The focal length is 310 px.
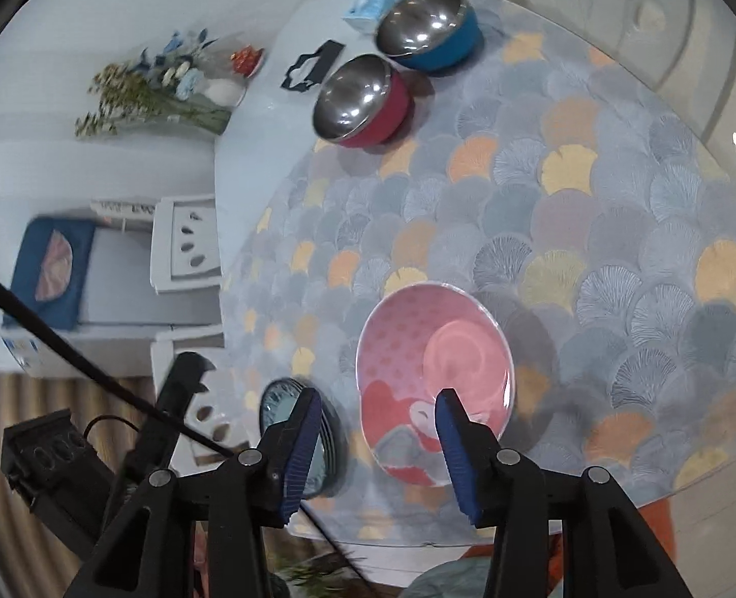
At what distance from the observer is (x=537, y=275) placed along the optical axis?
21.7 cm

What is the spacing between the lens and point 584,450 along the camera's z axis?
17.4cm

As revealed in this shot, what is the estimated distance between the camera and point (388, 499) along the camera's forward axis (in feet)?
0.996

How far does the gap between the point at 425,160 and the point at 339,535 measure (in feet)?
1.654

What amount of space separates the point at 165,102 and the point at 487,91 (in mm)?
987

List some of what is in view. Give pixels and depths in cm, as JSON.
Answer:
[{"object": "pink plate", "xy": [432, 364], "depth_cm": 27.3}]

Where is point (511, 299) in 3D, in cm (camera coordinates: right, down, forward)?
(11.4, -0.1, 23.2)

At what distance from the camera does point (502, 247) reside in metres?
0.238

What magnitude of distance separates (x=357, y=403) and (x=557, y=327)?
0.233 meters

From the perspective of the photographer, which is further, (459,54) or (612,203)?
(459,54)

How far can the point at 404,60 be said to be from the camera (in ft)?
0.836

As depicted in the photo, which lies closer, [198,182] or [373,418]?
[373,418]

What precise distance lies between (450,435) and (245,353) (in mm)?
538

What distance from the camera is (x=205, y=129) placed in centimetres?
85.9

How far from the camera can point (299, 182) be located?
0.457 meters

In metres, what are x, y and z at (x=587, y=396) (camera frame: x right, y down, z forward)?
(0.160, 0.068, 0.179)

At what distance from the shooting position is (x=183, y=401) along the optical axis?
144 millimetres

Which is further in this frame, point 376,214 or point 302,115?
point 302,115
